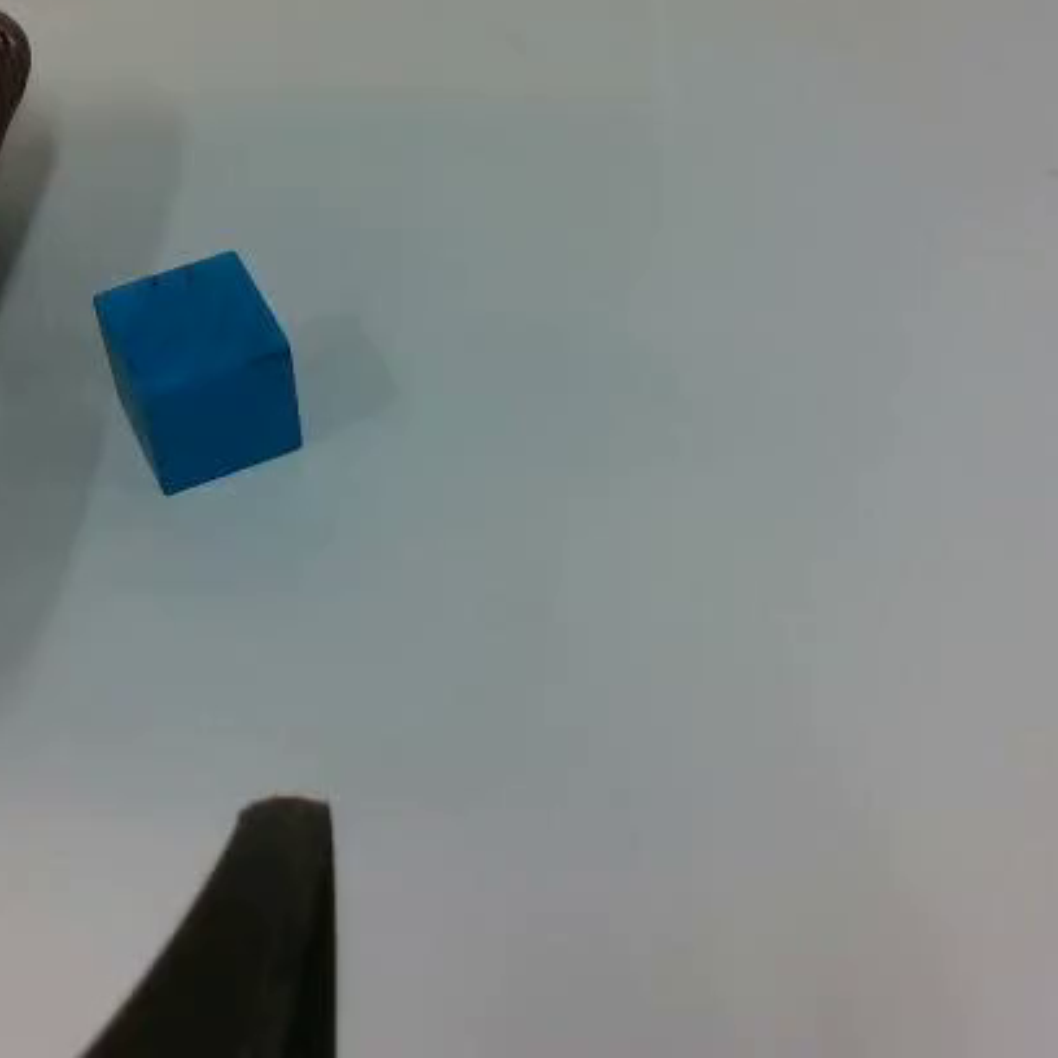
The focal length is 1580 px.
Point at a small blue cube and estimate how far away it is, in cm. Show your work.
Location: (195, 343)
Edges: (170, 269), (237, 471)
Size in pixels = √((237 - 170)² + (471 - 269)²) = 213 px
Physical size ≈ 6.8 cm
Distance = focal length × physical size / size in pixels = 1580 × 6.8 / 213 = 50.4 cm
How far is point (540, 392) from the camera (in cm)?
53.0
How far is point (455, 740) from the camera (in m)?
0.444
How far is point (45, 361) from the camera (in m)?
0.553
